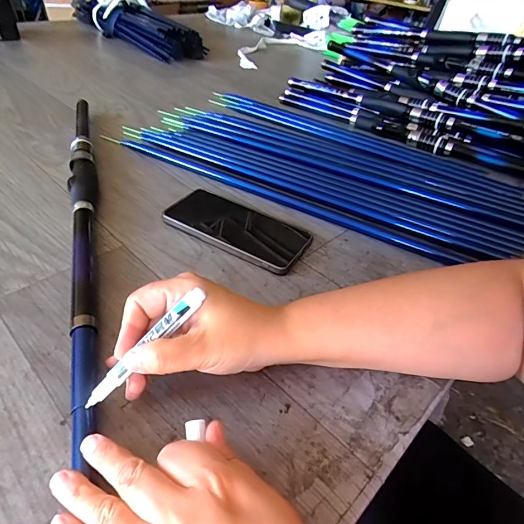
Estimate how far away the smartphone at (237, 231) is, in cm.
42.9
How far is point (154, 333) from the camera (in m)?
0.238
